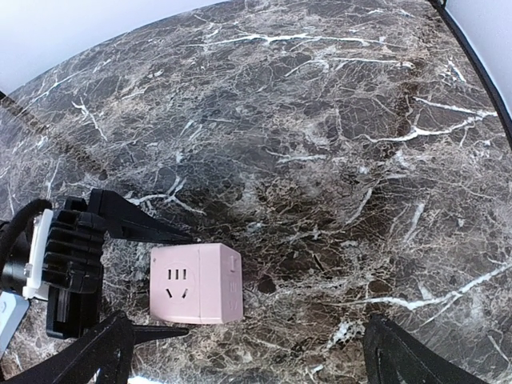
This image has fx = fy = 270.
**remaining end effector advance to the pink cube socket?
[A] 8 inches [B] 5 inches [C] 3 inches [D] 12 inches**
[C] 3 inches

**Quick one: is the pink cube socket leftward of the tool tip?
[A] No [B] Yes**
[B] Yes

